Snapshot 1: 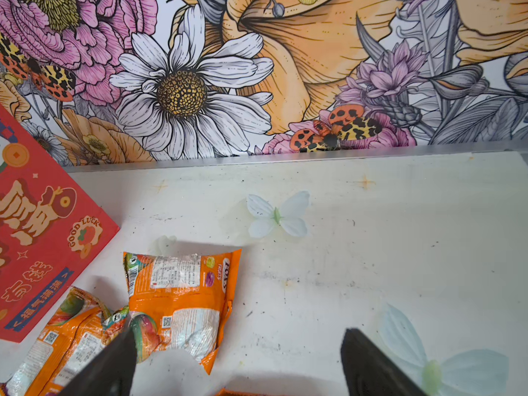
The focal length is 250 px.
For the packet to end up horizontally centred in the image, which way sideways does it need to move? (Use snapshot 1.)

right

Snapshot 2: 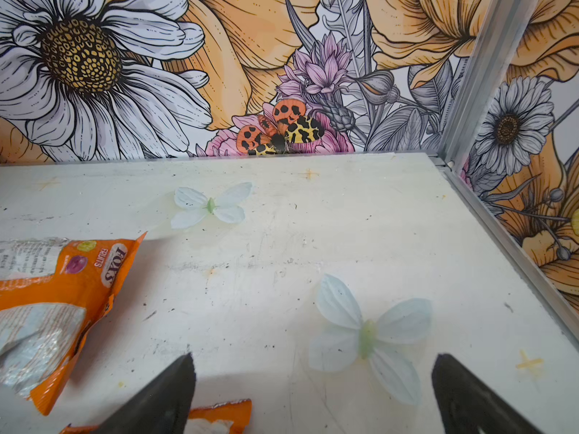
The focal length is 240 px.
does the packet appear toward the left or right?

left

